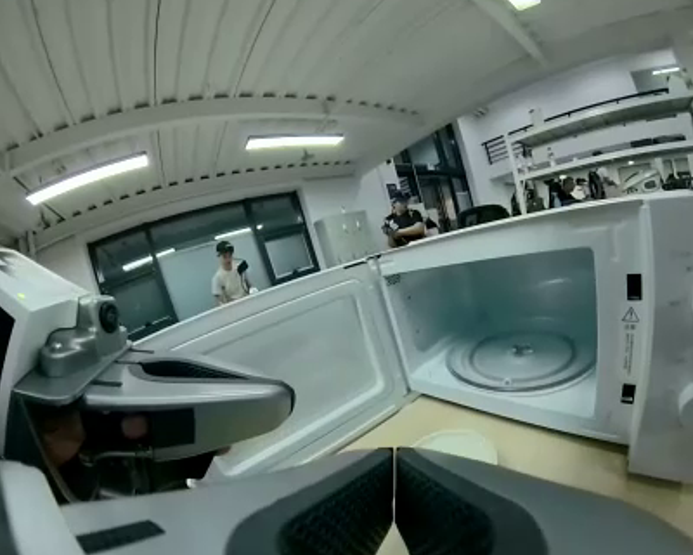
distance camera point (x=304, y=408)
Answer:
0.35 meters
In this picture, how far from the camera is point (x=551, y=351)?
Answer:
0.31 meters
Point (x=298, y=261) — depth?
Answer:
4.93 meters
